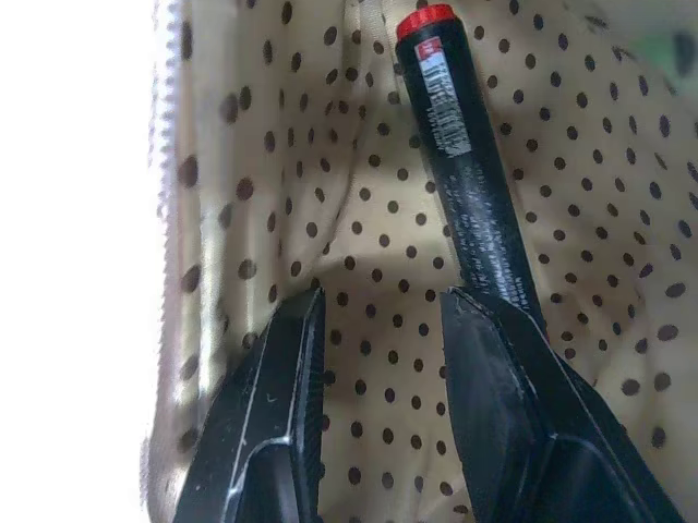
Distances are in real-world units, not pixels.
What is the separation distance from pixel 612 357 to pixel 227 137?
11.1 centimetres

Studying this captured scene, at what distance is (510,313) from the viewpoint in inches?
3.11

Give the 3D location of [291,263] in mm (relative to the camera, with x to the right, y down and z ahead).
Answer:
(-11, 0, 96)

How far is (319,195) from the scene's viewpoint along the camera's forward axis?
0.354 feet

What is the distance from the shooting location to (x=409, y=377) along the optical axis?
0.117 metres

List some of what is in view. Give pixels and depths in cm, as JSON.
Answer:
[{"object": "red cap", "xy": [425, 19], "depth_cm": 11.6}]

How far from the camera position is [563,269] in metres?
0.120

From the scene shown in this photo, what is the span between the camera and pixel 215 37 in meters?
0.062

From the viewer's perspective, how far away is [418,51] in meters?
0.115

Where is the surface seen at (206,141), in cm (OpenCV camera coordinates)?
(-2.1, -1.8, 6.5)

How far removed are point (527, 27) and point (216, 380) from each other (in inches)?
4.73

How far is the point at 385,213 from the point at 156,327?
0.244ft

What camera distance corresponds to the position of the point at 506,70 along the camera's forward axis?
4.59 inches

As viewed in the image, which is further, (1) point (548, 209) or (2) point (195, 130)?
(1) point (548, 209)

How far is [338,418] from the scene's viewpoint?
0.108 meters

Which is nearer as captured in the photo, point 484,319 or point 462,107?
point 484,319

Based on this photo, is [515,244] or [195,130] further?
[515,244]

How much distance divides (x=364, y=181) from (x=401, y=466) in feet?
0.254
